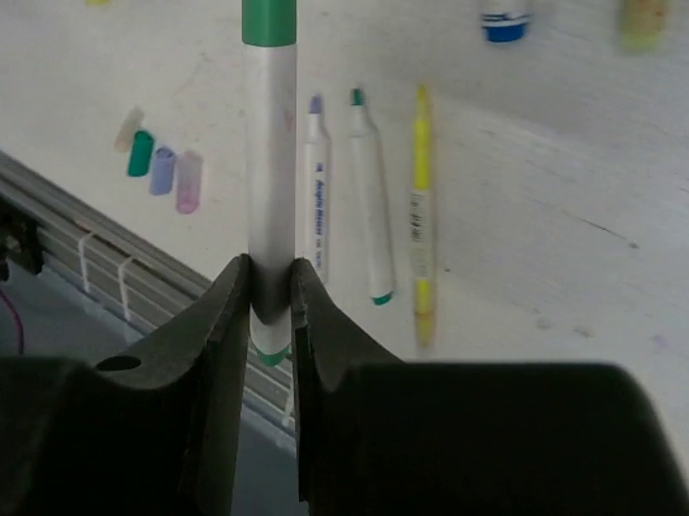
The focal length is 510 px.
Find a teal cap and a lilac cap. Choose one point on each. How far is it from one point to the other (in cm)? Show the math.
Teal cap: at (144, 142), depth ≈ 31.3 cm
Lilac cap: at (165, 157), depth ≈ 30.8 cm
Gap across the image ≈ 1.7 cm
Depth gap = 31.3 − 30.8 = 0.5 cm
Distance = √(gap across the image² + depth gap²) = √(1.7² + 0.5²) = 1.8 cm
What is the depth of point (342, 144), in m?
0.24
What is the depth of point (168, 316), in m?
0.41
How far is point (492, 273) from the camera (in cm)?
23.2
